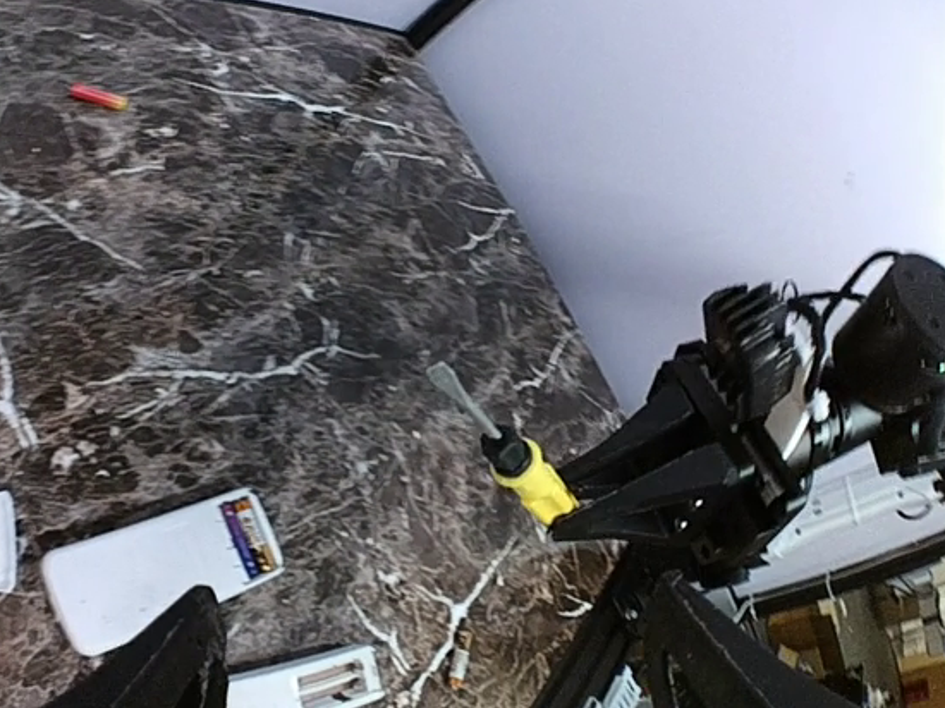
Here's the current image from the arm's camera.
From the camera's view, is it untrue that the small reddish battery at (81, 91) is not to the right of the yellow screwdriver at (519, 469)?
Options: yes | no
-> no
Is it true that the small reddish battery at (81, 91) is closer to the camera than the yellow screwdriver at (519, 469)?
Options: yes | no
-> no
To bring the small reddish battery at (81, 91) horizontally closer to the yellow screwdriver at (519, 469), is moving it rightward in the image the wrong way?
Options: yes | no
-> no
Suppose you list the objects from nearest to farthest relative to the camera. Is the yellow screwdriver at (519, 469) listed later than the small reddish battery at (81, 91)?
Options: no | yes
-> no
